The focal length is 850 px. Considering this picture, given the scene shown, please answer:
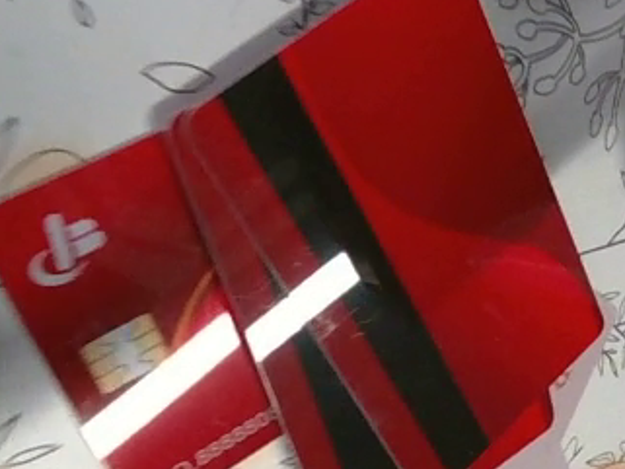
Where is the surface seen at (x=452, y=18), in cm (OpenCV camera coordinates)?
(2.3, -3.5, 13.7)

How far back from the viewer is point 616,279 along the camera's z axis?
177 mm

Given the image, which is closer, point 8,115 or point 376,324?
point 8,115

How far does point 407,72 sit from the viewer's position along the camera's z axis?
13.5 cm

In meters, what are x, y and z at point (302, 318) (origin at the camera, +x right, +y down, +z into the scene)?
(-0.001, 0.013, 0.134)

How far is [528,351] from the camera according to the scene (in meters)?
0.158

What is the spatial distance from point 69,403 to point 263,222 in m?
0.038

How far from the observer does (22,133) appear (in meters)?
0.114

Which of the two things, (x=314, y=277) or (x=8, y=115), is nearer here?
(x=8, y=115)

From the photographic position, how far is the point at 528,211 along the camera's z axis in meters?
0.152

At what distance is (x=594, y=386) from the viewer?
0.591 feet

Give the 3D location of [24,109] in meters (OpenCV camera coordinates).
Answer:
(-0.036, -0.016, 0.113)

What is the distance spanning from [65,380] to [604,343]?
0.115 metres

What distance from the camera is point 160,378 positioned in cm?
12.8

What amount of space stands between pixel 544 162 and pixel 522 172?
1.2cm

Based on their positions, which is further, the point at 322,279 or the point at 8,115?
the point at 322,279

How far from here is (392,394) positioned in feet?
0.476

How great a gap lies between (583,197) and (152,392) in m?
0.093

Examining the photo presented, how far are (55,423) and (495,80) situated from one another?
89 millimetres

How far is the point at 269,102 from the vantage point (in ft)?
0.409
